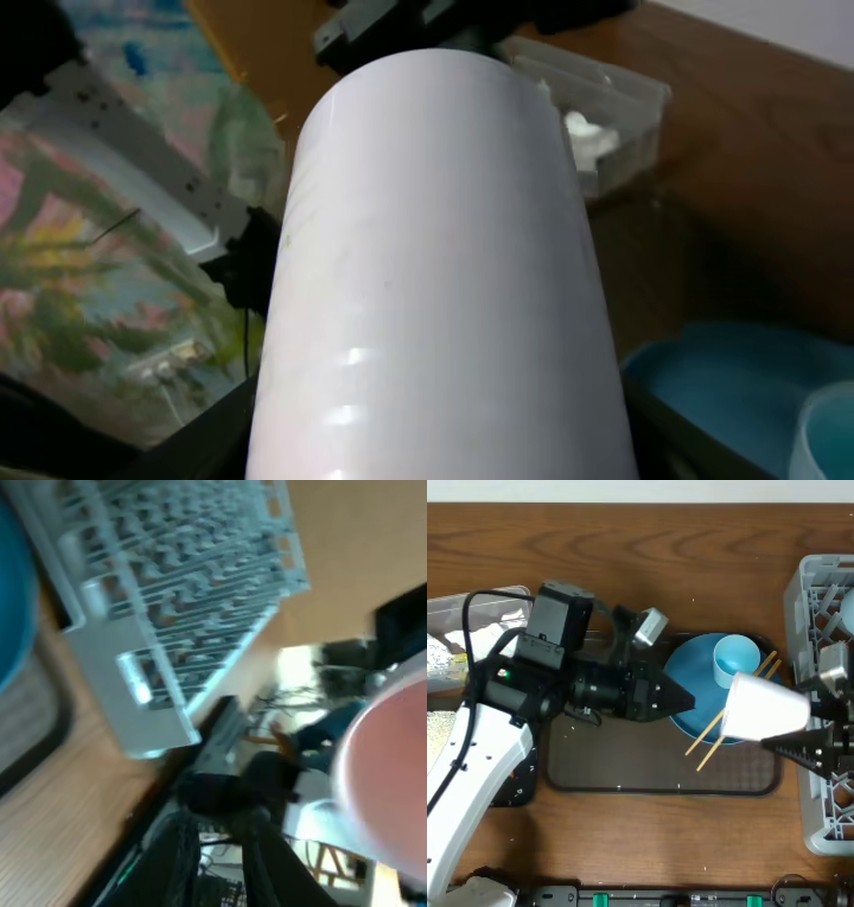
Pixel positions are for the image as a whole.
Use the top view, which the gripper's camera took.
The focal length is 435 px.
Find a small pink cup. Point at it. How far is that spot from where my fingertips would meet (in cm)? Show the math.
Where the fingertips would meet: at (421, 396), depth ≈ 9.5 cm
Small pink cup: at (440, 266), depth ≈ 6.2 cm
Ahead = object depth − fingertip depth = 6.2 − 9.5 = -3.3 cm
Right of the fingertips ≈ 0.3 cm
Down from the fingertips ≈ -3.1 cm
Total distance = √(ahead² + right² + down²) = √((-3.3)² + 0.3² + (-3.1)²) = 4.5 cm
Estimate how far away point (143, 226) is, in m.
1.08
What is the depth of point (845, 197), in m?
0.42
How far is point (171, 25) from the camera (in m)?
0.82
